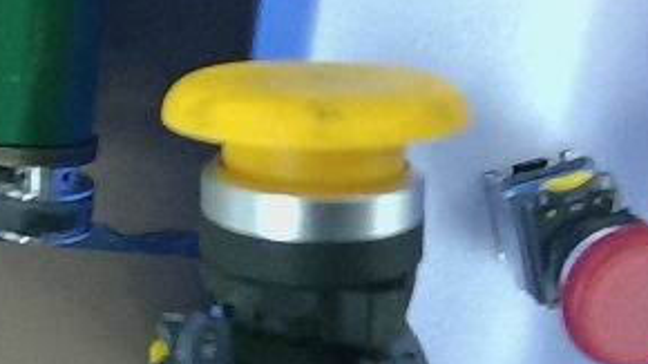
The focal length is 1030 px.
If a laser pointer held at the yellow-capped button near <298, 126> put its dot on the red-capped button near <635, 293>, in which direction across the image was it shining, right or left?
=> Right.
Printed on a clear overhead transparency and flipped over, which side of the yellow-capped button near <298, 126> would the red-capped button near <635, 293> show up on, right or left?
=> Left.
